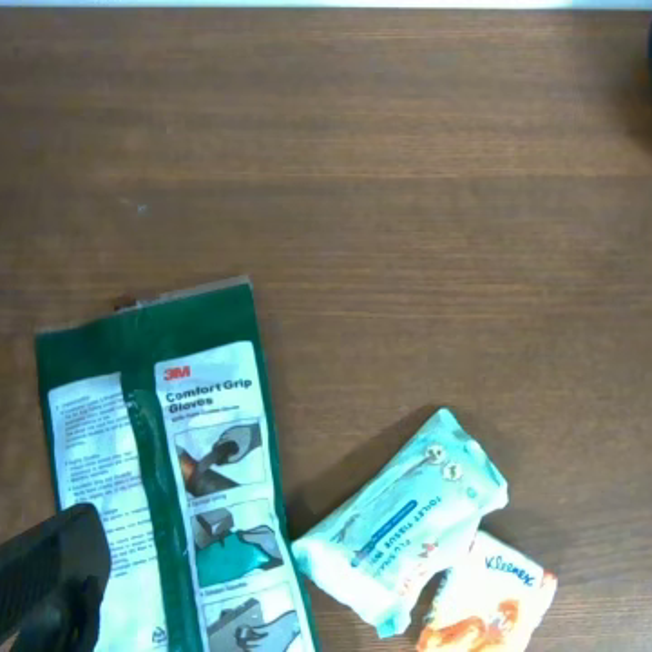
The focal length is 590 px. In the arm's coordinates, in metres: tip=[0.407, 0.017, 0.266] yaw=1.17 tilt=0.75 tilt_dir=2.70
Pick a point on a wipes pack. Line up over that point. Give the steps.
Wipes pack: pixel (395, 535)
Spot straight below the gripper: (377, 511)
Gap right in the image ≈ 0.010 m
Gap up in the image ≈ -0.012 m
Image right, in the arm's axes = (cos(yaw), sin(yaw)) = (cos(1.17), sin(1.17)) = (0.390, 0.921)
Image up, in the arm's axes = (-sin(yaw), cos(yaw)) = (-0.921, 0.390)
Move = gap right × image right + gap up × image up = 0.010 × (0.390, 0.921) + (-0.012) × (-0.921, 0.390) = (0.015, 0.005) m
New position = tip + move = (0.407, 0.017) + (0.015, 0.005) = (0.422, 0.022) m
Distance to move = √(0.015² + 0.005²) = 0.016 m
Lined up before moving (within 0.02 m)? 0.016 < 0.02, so yes
